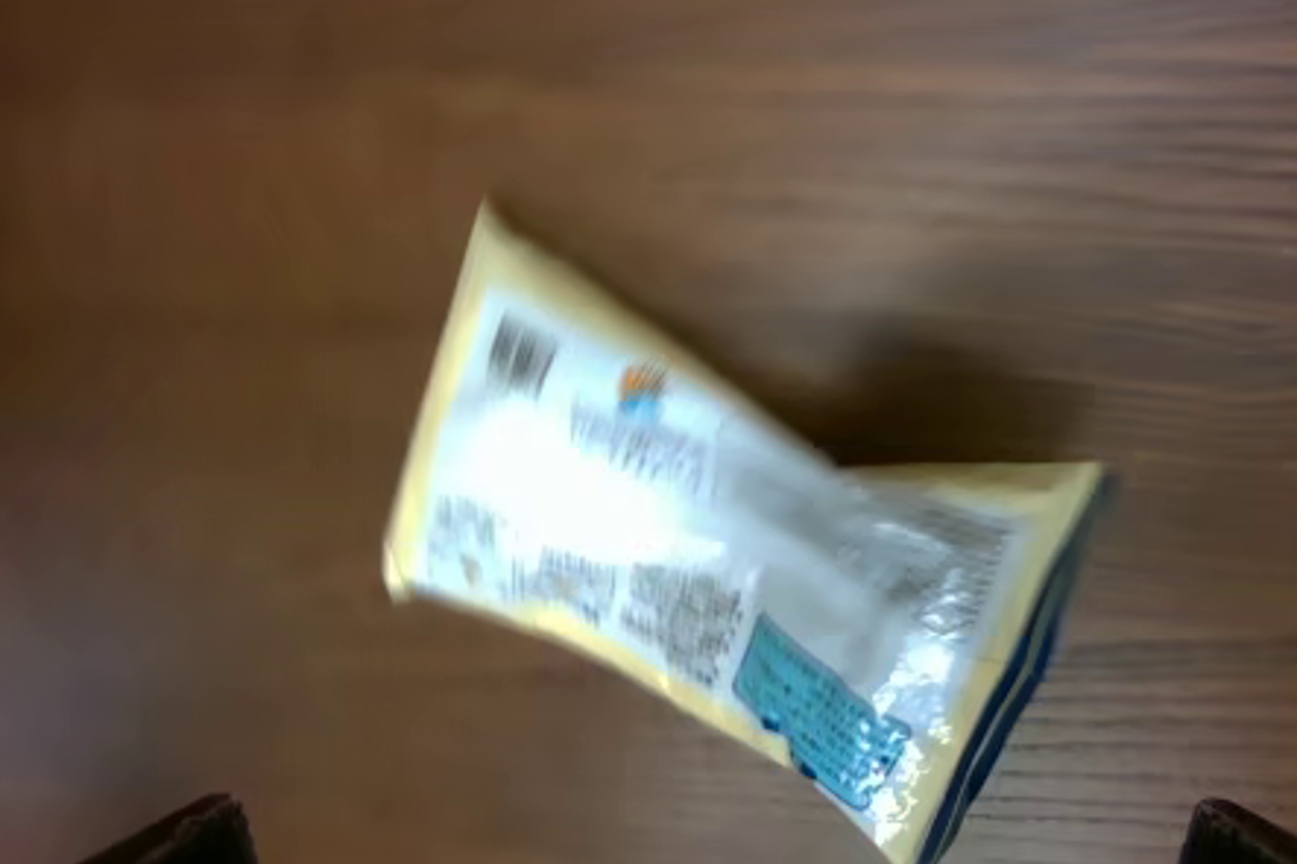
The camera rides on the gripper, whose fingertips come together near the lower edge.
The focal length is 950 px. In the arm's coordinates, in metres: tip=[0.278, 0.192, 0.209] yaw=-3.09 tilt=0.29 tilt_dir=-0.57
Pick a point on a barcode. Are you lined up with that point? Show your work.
Barcode: pixel (522, 347)
Going straight down, the gripper lands at: (865, 480)
Offset right in the image ≈ -0.105 m
Offset up in the image ≈ 0.030 m
Image right, in the arm's axes = (cos(yaw), sin(yaw)) = (cos(-3.09), sin(-3.09)) = (-0.999, -0.052)
Image up, in the arm's axes = (-sin(yaw), cos(yaw)) = (0.052, -0.999)
Move = offset right × image right + offset up × image up = -0.105 × (-0.999, -0.052) + 0.030 × (0.052, -0.999) = (0.106, -0.025) m
Goal = tip + move = (0.278, 0.192) + (0.106, -0.025) = (0.384, 0.167) m
Distance to move = √(0.106² + (-0.025)²) = 0.109 m
Lined up (within 0.02 m)? 0.109 ≥ 0.02, so no
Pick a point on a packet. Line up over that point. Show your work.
Packet: pixel (677, 575)
Going straight down, the gripper lands at: (865, 480)
Offset right in the image ≈ -0.053 m
Offset up in the image ≈ -0.032 m
Image right, in the arm's axes = (cos(yaw), sin(yaw)) = (cos(-3.09), sin(-3.09)) = (-0.999, -0.052)
Image up, in the arm's axes = (-sin(yaw), cos(yaw)) = (0.052, -0.999)
Move = offset right × image right + offset up × image up = -0.053 × (-0.999, -0.052) + (-0.032) × (0.052, -0.999) = (0.051, 0.035) m
Goal = tip + move = (0.278, 0.192) + (0.051, 0.035) = (0.329, 0.227) m
Distance to move = √(0.051² + 0.035²) = 0.062 m
Lined up before the move (within 0.02 m)? 0.062 ≥ 0.02, so no
